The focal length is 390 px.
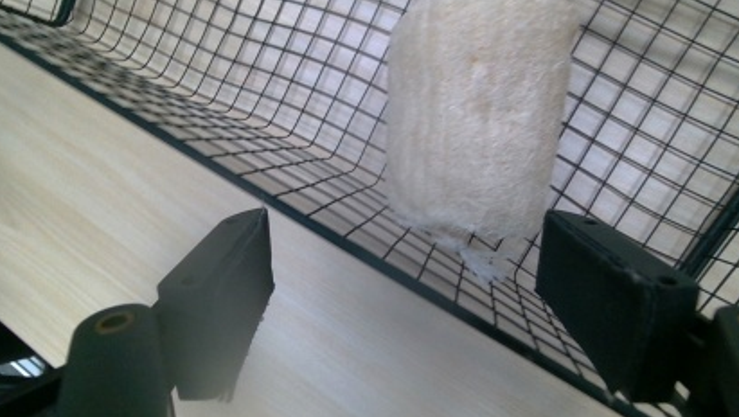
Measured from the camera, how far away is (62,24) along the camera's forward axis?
0.242 m

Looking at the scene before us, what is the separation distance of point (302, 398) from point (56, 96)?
0.812ft

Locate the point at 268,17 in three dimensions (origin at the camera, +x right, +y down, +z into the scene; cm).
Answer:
(-5.4, -10.2, 20.8)

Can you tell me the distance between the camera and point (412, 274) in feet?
0.377

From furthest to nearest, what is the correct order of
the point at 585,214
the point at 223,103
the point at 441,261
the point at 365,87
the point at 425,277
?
the point at 223,103 > the point at 365,87 > the point at 585,214 > the point at 441,261 > the point at 425,277

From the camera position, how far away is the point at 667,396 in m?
0.068

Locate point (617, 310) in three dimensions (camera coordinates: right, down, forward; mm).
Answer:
(45, 18, 70)

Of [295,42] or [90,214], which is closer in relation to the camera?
[295,42]

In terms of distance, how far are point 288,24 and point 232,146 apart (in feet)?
0.299

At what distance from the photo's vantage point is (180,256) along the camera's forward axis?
23.3 cm

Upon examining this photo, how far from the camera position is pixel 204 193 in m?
0.225

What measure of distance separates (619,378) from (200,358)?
75 mm

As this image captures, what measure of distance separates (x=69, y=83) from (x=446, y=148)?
5.41 inches

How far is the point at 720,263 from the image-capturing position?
158mm

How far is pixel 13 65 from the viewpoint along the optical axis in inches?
10.32

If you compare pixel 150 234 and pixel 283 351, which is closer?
pixel 283 351

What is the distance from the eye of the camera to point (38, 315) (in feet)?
0.889
